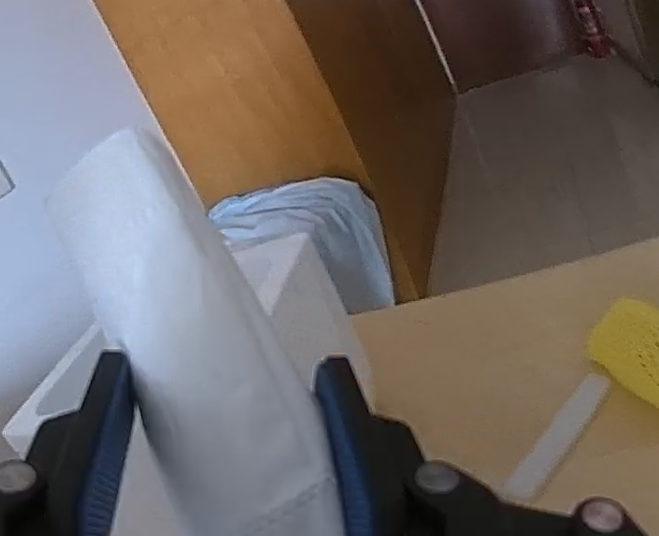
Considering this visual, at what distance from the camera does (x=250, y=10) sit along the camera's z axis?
1.50 m

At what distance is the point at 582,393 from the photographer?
35.9cm

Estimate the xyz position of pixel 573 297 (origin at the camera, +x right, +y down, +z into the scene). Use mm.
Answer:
(206, 28, 451)

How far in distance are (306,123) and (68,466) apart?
164.2cm

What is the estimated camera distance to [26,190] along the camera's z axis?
4.082 feet

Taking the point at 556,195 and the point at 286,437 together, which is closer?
the point at 286,437

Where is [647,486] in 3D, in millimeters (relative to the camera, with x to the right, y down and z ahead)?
(187, 126, 276)

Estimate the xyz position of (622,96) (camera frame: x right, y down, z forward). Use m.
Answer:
(1.559, -0.832, 2.612)

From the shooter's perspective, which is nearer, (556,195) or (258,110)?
(258,110)

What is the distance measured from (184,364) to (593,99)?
10.386 ft

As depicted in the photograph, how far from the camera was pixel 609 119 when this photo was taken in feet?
8.15

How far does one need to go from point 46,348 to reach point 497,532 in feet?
4.40

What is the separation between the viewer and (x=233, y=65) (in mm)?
1607

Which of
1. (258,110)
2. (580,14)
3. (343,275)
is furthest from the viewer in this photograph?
(580,14)

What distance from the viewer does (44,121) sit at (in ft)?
4.37

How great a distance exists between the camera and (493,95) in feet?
11.71

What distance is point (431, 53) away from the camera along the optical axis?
11.106ft

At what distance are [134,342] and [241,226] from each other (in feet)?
5.18

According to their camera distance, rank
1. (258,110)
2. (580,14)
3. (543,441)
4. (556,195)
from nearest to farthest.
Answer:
(543,441) → (258,110) → (556,195) → (580,14)

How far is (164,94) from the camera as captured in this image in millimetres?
1703

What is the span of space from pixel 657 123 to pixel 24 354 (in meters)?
2.56

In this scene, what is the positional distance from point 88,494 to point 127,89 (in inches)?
70.46

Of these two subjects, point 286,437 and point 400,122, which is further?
point 400,122
